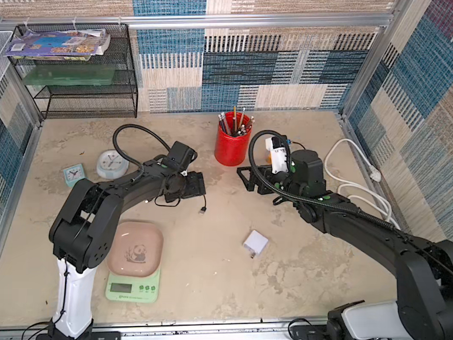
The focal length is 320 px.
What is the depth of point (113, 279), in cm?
82.6
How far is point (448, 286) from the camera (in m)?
0.472
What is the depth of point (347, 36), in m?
1.034
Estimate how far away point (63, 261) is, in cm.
56.0
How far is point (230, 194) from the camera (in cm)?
101.7
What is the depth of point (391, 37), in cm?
99.3
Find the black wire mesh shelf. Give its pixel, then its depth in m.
(105, 83), 0.962 m
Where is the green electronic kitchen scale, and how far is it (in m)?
(147, 287), 0.817 m
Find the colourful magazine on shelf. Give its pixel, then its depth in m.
(60, 43), 0.843 m
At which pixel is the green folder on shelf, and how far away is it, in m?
(39, 74), 1.015 m
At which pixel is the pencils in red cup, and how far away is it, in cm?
(234, 127), 103.6 cm
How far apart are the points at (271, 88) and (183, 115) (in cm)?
34.4
